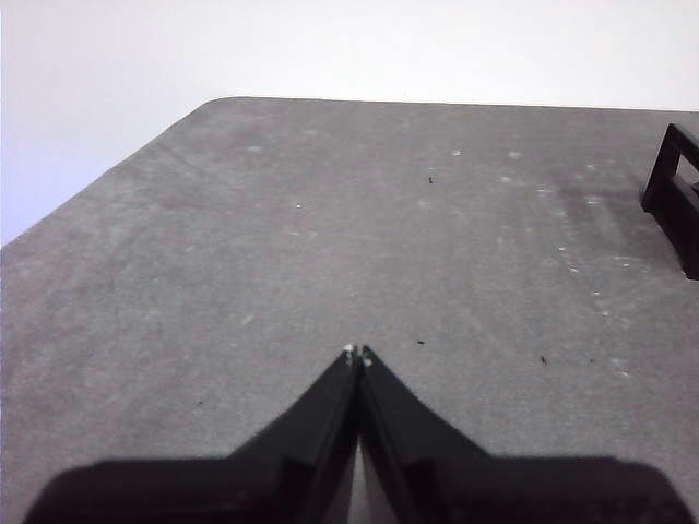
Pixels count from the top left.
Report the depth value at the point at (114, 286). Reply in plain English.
It's about 35.7 cm away.
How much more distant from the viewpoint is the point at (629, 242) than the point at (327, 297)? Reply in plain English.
The gap is 6.6 cm.
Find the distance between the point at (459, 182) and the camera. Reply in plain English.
About 51.2 cm.
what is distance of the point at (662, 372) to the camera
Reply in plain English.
Somewhere near 29.2 cm.
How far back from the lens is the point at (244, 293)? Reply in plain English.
Approximately 35.3 cm.
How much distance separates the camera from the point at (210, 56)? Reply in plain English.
I'd say 72.3 cm.
